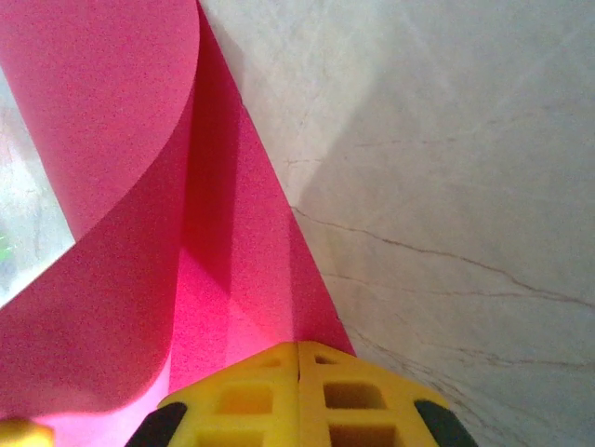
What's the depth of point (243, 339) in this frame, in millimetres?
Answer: 103
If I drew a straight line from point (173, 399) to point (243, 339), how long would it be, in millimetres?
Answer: 39
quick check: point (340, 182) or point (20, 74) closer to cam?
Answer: point (340, 182)
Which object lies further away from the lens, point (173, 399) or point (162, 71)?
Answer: point (162, 71)
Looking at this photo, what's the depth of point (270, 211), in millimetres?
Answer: 79
